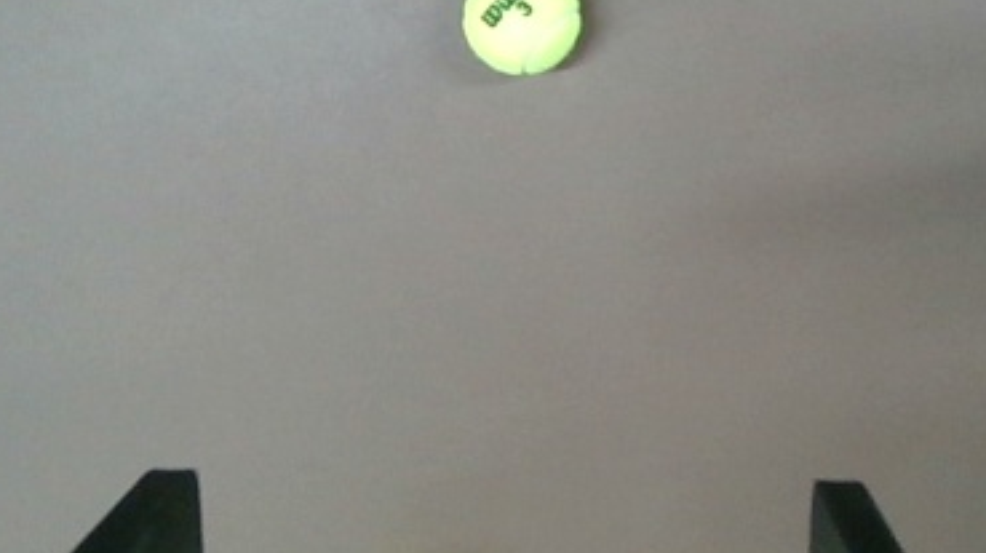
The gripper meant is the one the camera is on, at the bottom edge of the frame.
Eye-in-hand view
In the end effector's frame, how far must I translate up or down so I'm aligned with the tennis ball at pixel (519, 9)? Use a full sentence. The up/down move of the end effector in its own frame that lines it up with the tennis ball at pixel (519, 9) is 103 mm up.
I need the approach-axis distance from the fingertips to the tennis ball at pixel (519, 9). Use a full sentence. The axial distance from the jaws to the tennis ball at pixel (519, 9) is 432 mm.
